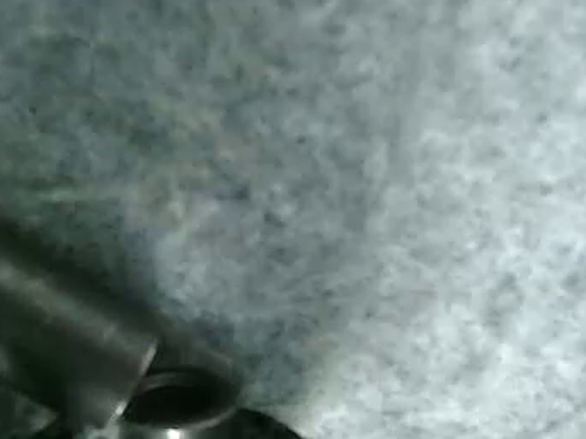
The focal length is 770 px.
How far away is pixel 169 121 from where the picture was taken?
10.4 cm

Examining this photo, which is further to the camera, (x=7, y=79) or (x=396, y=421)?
(x=396, y=421)

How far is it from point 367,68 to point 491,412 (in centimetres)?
6.2

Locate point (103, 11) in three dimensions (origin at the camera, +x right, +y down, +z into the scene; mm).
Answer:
(-24, -26, 98)

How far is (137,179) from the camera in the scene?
10.6 cm

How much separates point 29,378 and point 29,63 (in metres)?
0.042

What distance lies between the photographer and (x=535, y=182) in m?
0.117

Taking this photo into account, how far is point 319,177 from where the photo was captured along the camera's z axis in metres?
0.111

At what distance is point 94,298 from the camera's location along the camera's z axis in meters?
0.102

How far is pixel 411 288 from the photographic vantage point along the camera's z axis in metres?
0.120

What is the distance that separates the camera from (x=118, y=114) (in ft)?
0.338

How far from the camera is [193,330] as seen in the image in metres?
0.116

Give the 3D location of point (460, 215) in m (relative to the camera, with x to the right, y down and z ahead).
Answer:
(0.025, 0.000, 0.117)

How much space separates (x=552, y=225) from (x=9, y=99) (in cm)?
8.0

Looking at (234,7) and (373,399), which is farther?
(373,399)

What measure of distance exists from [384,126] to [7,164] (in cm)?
5.2

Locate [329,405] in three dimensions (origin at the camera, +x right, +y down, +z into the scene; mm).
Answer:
(6, 31, 126)

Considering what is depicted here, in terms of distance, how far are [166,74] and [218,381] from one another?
0.048 meters

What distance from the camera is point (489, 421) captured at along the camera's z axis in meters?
0.131

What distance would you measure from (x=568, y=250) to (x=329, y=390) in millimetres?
42

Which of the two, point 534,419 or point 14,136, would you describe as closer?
point 14,136
